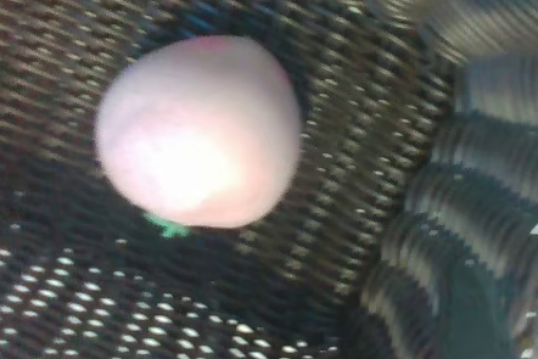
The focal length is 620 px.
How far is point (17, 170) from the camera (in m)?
0.244
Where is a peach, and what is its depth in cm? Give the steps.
Location: (197, 133)
Edge pixels: (95, 132), (300, 132)
Size in pixels = 300 - 95 = 205 px
Physical size ~ 6.6 cm
Depth = focal length * physical size / size in pixels = 620 * 6.6 / 205 = 20.0 cm
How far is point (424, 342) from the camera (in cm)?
20.4
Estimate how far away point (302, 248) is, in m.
0.247
